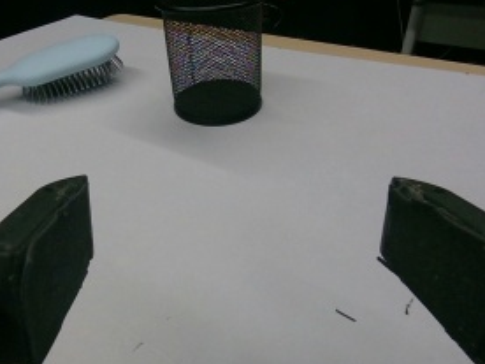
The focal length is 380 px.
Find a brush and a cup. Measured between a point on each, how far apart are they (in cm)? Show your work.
Brush: pixel (72, 65), depth ≈ 37.7 cm
Cup: pixel (213, 11), depth ≈ 27.2 cm
Difference in the image plane ≈ 13.6 cm
Depth difference = 37.7 - 27.2 = 10.5 cm
Distance = sqrt(difference in the image plane^2 + depth difference^2) = sqrt(13.6^2 + 10.5^2) = 17.2 cm
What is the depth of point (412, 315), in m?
0.181
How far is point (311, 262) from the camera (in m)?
0.209
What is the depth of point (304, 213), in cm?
24.0
